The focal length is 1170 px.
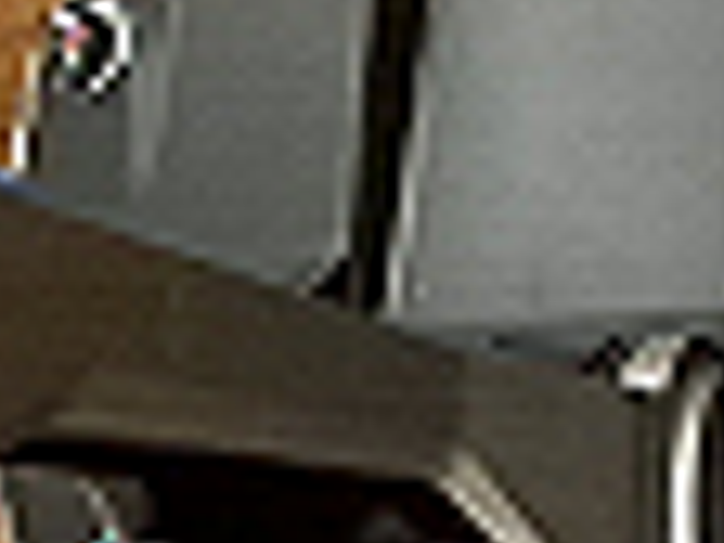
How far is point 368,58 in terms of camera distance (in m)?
0.552

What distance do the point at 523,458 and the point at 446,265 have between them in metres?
0.233

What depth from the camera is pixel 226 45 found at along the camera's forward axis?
603 millimetres

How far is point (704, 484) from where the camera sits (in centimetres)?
33.6

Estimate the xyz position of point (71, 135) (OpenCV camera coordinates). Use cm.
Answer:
(-14.7, -7.2, 64.6)

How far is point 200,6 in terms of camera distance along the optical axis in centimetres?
62.1

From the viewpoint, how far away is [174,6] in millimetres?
631

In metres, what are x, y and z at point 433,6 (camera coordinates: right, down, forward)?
(0.036, -0.133, 0.581)

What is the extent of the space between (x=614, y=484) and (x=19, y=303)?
0.190 metres

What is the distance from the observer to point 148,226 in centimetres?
59.9

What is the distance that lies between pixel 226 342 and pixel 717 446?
0.603ft

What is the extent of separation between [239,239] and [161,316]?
35.5 centimetres

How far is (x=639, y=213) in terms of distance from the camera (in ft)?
1.566

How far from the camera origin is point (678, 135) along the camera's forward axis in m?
0.479

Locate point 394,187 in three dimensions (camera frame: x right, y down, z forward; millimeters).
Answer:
(16, -39, 549)

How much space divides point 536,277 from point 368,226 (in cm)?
8.4

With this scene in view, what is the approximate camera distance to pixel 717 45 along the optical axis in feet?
1.583
